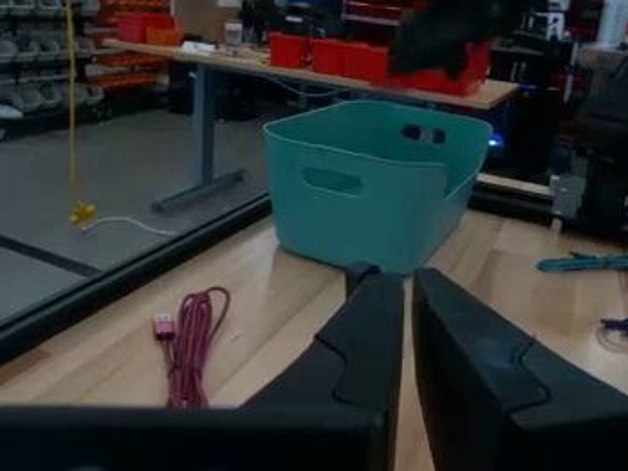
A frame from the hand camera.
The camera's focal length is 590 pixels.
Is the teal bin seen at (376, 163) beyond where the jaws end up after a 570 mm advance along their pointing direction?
nope
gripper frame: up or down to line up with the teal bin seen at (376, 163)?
down
